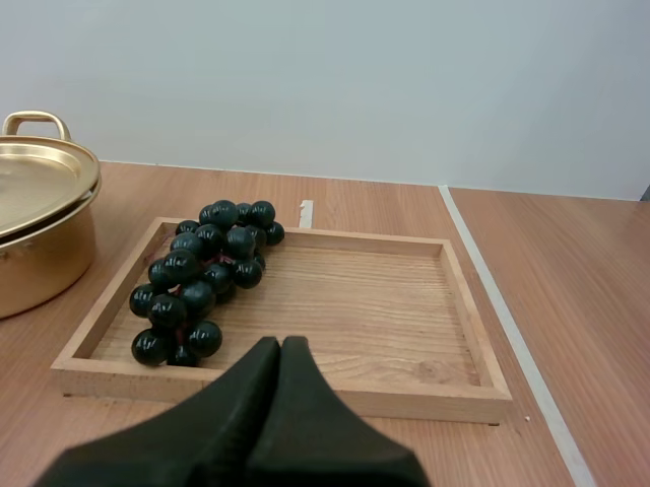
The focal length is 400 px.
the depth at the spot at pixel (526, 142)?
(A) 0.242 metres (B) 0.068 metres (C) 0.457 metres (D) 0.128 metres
C
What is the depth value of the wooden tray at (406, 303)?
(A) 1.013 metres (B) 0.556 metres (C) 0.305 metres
C
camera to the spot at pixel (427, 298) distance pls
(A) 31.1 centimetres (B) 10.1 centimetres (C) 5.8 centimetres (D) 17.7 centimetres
A
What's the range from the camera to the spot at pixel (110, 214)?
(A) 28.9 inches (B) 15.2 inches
B
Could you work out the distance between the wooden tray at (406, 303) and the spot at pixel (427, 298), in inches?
0.7 inches.
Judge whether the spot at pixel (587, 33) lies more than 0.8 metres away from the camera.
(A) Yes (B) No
B
